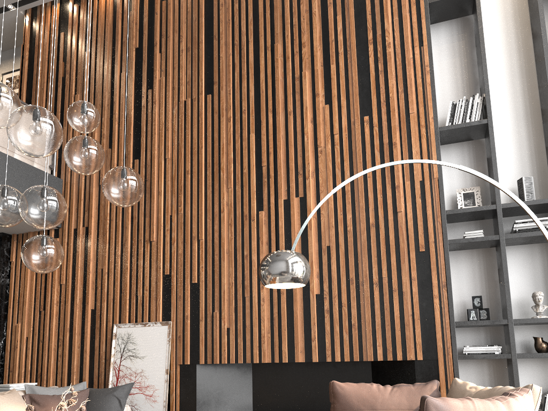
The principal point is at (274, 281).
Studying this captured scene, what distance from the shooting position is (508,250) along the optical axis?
4.39 m

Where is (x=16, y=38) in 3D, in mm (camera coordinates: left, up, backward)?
(3768, 3560, -6864)

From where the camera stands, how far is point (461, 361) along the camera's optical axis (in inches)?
173

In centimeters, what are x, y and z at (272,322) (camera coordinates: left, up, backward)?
(2, -40, -456)

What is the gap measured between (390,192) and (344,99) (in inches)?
42.7

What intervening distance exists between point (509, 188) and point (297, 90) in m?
2.30

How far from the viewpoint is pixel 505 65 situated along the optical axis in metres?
4.63

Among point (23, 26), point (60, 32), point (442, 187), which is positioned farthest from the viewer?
point (23, 26)

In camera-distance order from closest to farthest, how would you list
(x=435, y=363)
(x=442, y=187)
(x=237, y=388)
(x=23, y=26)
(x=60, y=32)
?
1. (x=435, y=363)
2. (x=442, y=187)
3. (x=237, y=388)
4. (x=60, y=32)
5. (x=23, y=26)

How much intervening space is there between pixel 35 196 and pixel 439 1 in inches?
169

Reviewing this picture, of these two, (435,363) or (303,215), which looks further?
(303,215)

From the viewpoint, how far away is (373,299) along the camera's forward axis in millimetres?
4268

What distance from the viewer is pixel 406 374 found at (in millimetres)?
4171

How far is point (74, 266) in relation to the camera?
548 centimetres

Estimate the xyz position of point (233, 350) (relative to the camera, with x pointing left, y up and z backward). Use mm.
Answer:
(400, -684, -4640)

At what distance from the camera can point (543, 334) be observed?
13.8 feet

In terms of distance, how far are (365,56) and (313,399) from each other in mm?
3463

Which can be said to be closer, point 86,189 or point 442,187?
point 442,187

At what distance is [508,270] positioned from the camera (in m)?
4.36

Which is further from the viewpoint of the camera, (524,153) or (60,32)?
(60,32)

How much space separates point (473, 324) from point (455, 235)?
950 millimetres

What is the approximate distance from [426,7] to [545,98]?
4.80 feet

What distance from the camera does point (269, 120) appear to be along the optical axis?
4.85m
